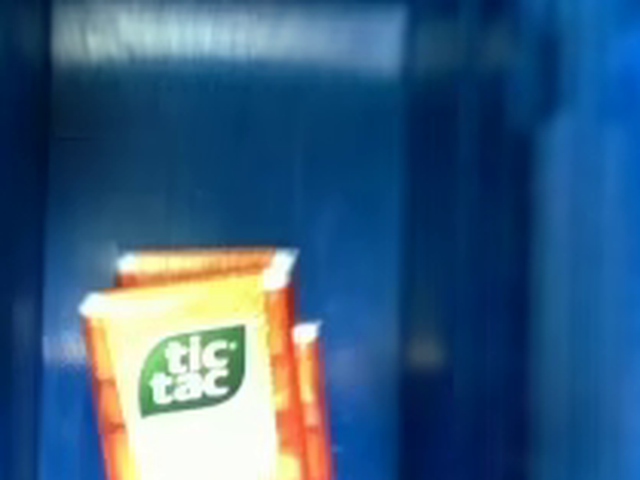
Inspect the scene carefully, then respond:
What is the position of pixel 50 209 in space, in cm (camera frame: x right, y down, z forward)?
(-6.0, -0.7, 21.8)

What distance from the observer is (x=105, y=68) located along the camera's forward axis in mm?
221

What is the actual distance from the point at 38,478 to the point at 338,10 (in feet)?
0.41

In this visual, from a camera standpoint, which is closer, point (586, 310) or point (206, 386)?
point (586, 310)

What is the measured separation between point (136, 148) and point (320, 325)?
0.06m

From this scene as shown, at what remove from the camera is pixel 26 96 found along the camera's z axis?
188 millimetres

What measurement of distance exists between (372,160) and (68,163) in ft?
0.23

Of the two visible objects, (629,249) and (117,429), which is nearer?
(117,429)

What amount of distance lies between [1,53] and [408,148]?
99 millimetres

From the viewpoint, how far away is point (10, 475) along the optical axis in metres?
0.18

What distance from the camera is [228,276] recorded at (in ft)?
0.59

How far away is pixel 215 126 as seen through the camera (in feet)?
0.74

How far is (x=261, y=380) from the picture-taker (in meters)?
0.18

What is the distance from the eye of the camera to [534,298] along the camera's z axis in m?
0.15

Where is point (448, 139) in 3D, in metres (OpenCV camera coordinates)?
(0.025, -0.020, 0.197)

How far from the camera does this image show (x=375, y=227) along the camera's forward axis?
229 millimetres

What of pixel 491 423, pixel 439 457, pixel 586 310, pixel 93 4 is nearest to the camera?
pixel 586 310

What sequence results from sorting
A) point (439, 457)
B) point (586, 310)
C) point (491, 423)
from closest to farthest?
point (586, 310) < point (491, 423) < point (439, 457)

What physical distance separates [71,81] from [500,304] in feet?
0.36

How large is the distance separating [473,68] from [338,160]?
0.05 meters

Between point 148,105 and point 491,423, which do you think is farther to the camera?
point 148,105

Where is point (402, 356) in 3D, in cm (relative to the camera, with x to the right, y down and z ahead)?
(1.8, 2.6, 22.5)

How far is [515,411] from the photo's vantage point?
16.3 cm
